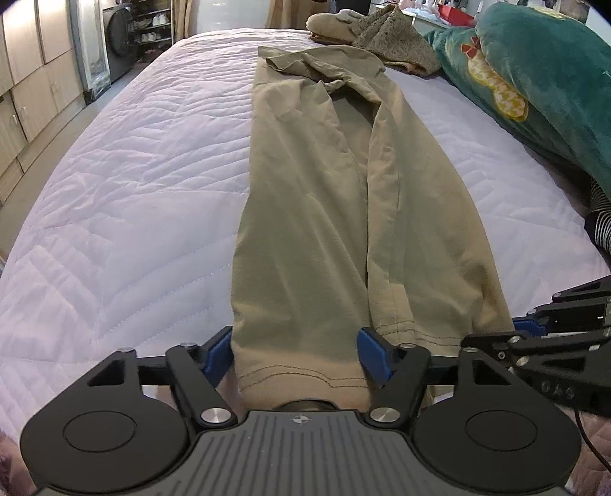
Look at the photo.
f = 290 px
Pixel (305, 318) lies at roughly 15.1 centimetres from the camera.
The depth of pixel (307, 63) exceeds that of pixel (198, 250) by 18.6 centimetres.
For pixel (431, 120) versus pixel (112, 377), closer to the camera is pixel (112, 377).
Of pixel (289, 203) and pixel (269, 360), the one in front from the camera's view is pixel (269, 360).
